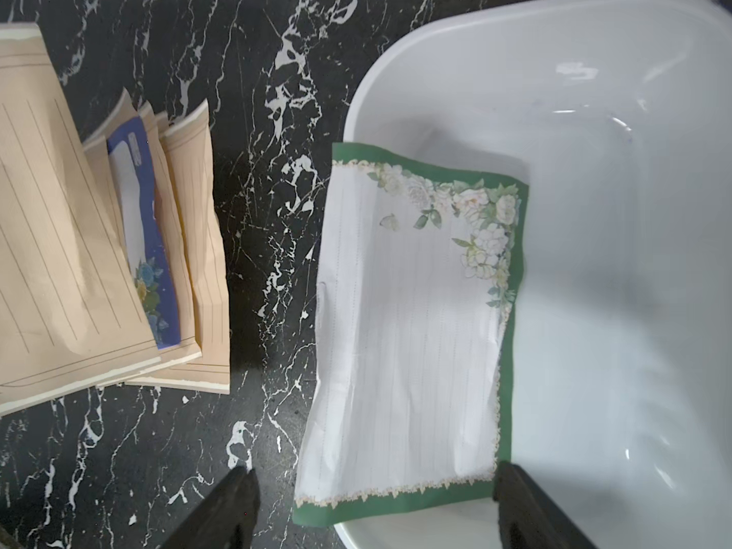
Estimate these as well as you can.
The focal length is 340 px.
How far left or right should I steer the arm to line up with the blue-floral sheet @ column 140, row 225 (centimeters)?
About 18.6 centimeters left.

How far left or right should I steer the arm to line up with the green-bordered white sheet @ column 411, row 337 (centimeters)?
About 1.7 centimeters right.

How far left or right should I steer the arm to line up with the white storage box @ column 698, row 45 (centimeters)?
About 12.2 centimeters right.

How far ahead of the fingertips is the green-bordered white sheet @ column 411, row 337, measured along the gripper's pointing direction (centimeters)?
Something like 9.0 centimeters.

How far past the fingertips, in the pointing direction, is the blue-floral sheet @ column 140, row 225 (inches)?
Close to 7.7 inches.

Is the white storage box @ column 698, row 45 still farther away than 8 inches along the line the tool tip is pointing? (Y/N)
N

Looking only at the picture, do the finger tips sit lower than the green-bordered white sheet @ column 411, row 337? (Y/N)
Y.

